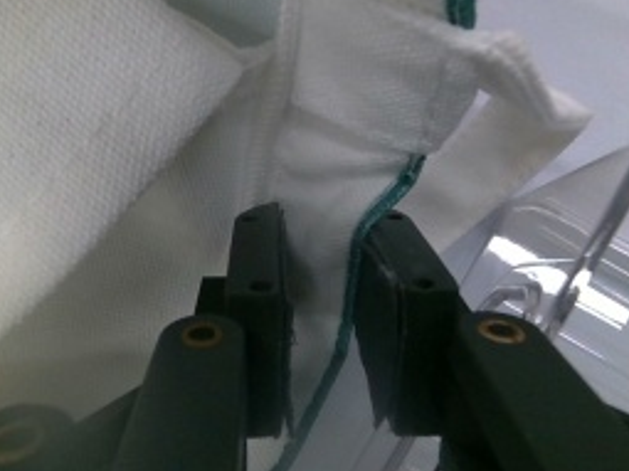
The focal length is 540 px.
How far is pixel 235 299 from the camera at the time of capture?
0.248 ft

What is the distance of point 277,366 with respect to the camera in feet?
0.257

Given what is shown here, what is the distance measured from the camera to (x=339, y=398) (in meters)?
0.153

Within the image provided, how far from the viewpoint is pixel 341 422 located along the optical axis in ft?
0.500

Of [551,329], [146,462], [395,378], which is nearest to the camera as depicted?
[146,462]

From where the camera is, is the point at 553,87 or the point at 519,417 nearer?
the point at 519,417

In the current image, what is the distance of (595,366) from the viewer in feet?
0.499

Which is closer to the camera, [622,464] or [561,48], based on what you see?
[622,464]

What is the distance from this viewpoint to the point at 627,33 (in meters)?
0.159

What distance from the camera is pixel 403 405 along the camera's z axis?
0.269 ft

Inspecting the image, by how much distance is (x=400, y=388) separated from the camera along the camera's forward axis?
8.1 centimetres

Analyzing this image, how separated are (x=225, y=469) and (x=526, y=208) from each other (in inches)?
5.08

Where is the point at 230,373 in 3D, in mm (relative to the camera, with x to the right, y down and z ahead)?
(-10, 16, 63)

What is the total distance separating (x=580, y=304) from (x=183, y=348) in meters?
0.124

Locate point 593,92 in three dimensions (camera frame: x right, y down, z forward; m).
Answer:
(0.079, -0.041, 0.158)

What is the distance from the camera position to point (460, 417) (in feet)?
0.246

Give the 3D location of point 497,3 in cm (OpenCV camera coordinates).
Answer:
(5.4, -6.9, 16.2)

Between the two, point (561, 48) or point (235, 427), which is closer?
point (235, 427)

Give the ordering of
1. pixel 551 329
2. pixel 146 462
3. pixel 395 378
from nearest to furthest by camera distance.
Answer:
pixel 146 462
pixel 395 378
pixel 551 329

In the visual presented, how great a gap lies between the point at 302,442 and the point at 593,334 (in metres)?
0.085

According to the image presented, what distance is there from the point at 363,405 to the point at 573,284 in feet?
0.219
